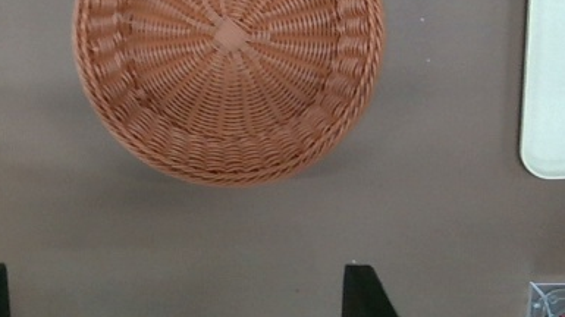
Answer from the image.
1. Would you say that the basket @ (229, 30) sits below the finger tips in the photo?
No.
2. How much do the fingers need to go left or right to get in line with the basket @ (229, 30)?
2 cm to the right to line up with the basket.
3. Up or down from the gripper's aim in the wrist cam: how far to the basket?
About 4 cm up.
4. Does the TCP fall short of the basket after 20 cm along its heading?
yes
